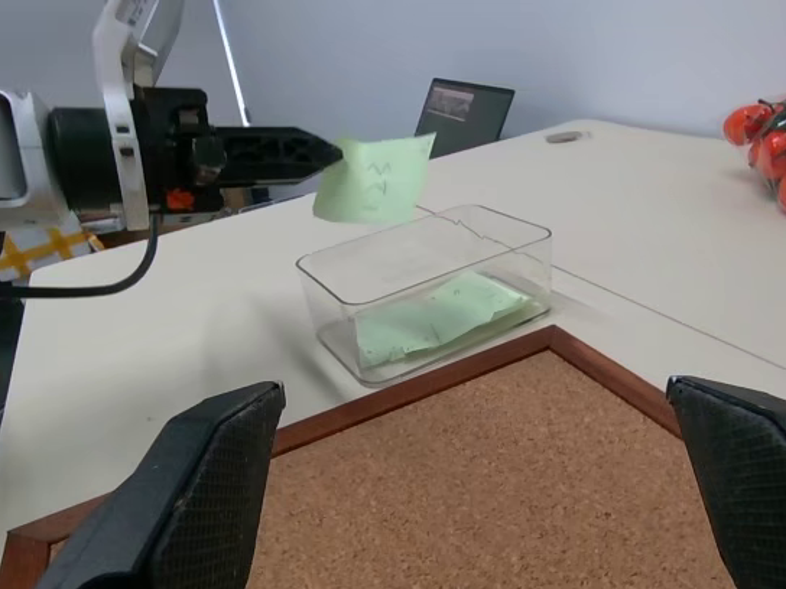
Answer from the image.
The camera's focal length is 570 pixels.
- How far should the jaws open to grab the green note seen at x=374, y=186 (m)? Return JSON.
- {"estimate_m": 0.057}
